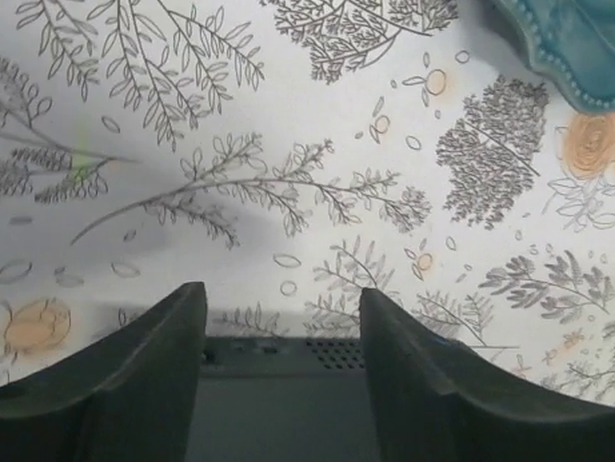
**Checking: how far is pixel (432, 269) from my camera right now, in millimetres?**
221 mm

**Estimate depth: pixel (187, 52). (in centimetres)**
14.5 cm

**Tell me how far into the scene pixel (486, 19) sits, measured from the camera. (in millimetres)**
187 mm

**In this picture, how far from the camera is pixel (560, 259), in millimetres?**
259 mm

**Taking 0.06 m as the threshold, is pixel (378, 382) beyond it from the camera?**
yes

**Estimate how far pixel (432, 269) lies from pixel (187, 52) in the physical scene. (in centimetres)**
13.2 cm

